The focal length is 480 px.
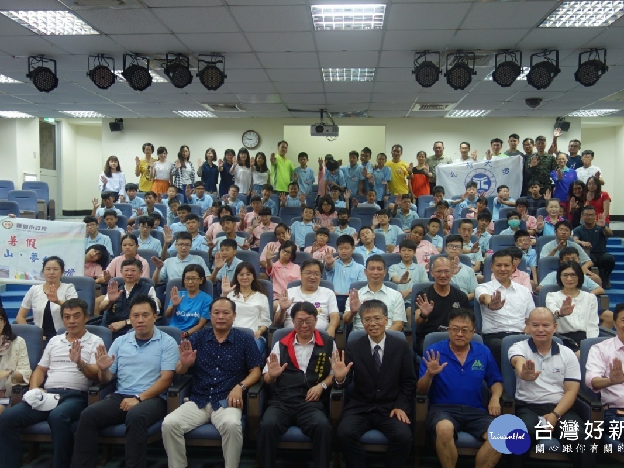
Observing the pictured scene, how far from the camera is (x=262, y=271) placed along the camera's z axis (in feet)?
18.3

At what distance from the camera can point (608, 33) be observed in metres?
5.39

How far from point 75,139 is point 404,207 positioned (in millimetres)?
10248

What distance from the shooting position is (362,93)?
8365 millimetres

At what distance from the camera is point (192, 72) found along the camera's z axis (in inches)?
277

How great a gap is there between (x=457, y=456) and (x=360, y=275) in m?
2.14

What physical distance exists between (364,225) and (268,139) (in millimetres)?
5279

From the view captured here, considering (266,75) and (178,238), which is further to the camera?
(266,75)

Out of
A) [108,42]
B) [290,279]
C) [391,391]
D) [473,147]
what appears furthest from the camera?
[473,147]

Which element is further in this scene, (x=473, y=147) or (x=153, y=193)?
(x=473, y=147)

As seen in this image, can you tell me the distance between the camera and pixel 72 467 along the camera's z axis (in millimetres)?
2731

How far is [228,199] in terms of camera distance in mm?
7938

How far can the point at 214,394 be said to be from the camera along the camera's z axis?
2961 mm

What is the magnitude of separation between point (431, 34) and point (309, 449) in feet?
15.1

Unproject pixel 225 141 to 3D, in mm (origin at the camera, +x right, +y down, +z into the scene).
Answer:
(-2086, -2220, 11663)

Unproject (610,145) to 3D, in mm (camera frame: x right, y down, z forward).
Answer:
(7653, -2268, 12360)

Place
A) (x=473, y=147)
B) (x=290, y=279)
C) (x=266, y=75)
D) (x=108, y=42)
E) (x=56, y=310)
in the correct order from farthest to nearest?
1. (x=473, y=147)
2. (x=266, y=75)
3. (x=108, y=42)
4. (x=290, y=279)
5. (x=56, y=310)

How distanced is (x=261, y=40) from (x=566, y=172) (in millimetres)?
4871

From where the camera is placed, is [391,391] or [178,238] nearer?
[391,391]

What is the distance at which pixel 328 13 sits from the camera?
5039 mm

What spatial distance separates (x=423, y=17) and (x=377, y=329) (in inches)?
141

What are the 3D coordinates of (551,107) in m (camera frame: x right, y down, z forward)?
(4.57, -2.40, 9.20)

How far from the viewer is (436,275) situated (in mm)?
3696
